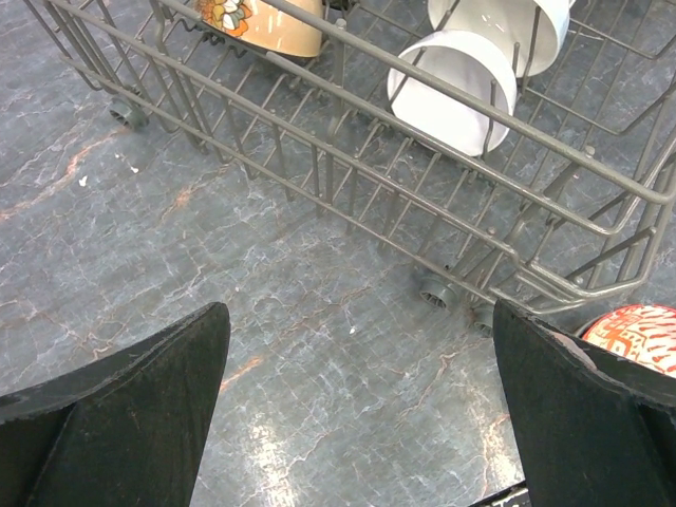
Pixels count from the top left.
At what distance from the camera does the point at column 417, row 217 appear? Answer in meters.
0.426 meters
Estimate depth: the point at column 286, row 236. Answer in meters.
0.420 meters
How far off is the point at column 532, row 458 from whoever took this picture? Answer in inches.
4.4 inches
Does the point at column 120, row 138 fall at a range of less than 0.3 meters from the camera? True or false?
False
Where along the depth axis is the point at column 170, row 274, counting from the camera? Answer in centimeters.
41.0 centimeters
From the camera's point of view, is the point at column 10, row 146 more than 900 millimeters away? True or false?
False
